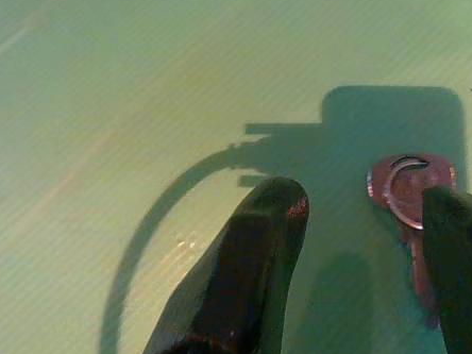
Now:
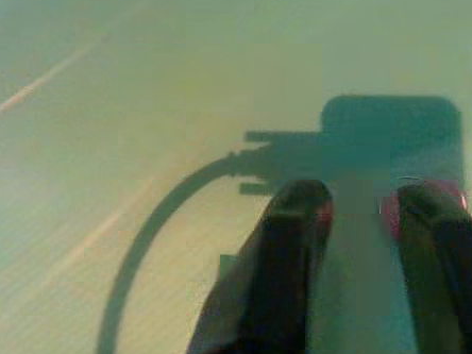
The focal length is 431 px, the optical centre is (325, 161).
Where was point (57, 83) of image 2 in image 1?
[6, 61]
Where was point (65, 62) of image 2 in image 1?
[12, 41]
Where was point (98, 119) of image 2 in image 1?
[44, 91]
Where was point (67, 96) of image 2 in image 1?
[15, 72]
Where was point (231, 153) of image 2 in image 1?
moved
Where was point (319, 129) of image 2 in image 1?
moved
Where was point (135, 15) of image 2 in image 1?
out of view
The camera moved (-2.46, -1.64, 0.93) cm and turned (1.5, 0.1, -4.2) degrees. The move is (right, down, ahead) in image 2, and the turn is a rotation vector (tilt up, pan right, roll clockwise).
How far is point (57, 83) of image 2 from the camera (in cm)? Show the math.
In image 1: (6, 61)
Lens distortion: small
Without the rotation = (6, 61) rotated by (-1.5, -0.1, 4.2) degrees = (15, 50)
Disparity in x = 15 - 57 = -42 px
Pixels from centre = 15 - 325 = -310 px
Depth = (focal length * move right - pixels from centre * move ahead) / disparity = (431 * (-2.46) - (-310) * 0.93) / (-42) = (-1060.26 - (-288.3)) / (-42) = -771.96 / (-42) = 18.4 cm
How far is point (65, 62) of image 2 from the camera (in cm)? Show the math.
In image 1: (12, 41)
Lens distortion: small
Without the rotation = (12, 41) rotated by (-1.5, -0.1, 4.2) degrees = (22, 31)
Disparity in x = 22 - 65 = -43 px
Pixels from centre = 22 - 325 = -303 px
Depth = (focal length * move right - pixels from centre * move ahead) / disparity = (431 * (-2.46) - (-303) * 0.93) / (-43) = (-1060.26 - (-281.79)) / (-43) = -778.47 / (-43) = 18.1 cm
